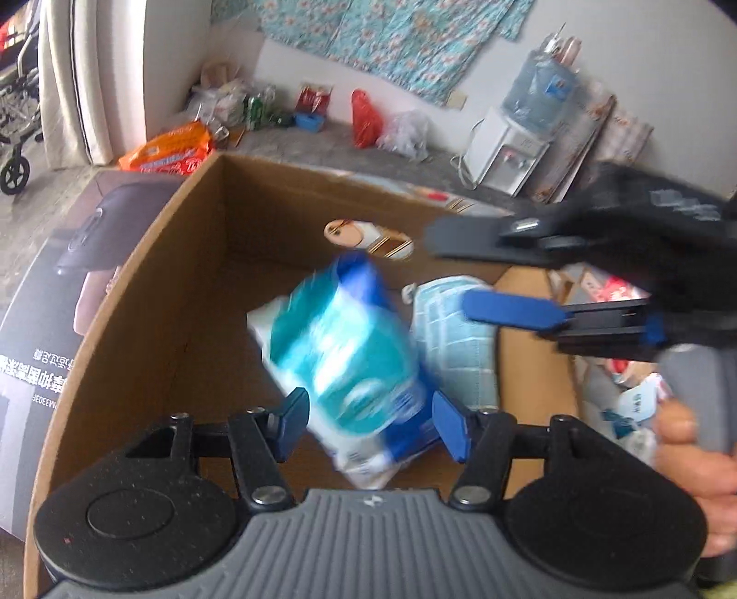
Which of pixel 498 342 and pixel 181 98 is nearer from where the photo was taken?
pixel 498 342

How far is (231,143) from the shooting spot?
1266 millimetres

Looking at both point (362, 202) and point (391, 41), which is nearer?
point (362, 202)

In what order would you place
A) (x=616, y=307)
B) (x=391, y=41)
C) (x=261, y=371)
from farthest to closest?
(x=391, y=41) > (x=261, y=371) > (x=616, y=307)

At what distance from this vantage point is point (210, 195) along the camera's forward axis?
234mm

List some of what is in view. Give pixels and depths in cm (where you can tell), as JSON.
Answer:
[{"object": "open cardboard box", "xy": [152, 295]}, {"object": "folded light-blue towel", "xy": [454, 341], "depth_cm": 27.1}]

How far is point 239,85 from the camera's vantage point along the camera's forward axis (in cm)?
128.4

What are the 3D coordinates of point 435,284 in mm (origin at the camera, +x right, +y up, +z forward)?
(55, 29, 313)

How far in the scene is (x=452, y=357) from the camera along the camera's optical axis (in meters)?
0.263

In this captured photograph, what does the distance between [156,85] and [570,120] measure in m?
1.919

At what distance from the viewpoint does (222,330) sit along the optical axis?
0.842 feet

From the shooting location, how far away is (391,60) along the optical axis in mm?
1322

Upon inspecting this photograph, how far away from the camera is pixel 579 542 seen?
4.3 centimetres

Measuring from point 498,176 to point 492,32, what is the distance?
2.514ft

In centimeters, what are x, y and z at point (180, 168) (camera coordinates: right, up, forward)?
(-72.7, 55.3, 106.3)

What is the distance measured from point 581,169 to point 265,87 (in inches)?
68.65

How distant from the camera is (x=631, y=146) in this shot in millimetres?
1333

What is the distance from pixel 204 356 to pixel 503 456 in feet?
0.748
